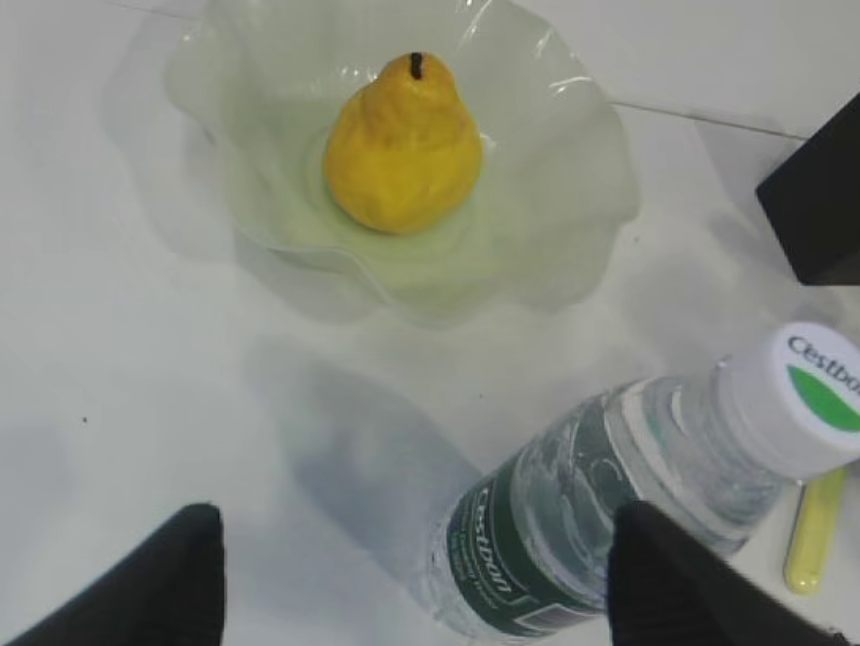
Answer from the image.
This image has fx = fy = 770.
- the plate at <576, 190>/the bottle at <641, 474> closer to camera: bottle
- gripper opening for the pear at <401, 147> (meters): 0.070
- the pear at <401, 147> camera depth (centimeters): 32.9
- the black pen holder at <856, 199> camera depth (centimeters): 43.1
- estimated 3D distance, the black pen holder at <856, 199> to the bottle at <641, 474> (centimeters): 32.1
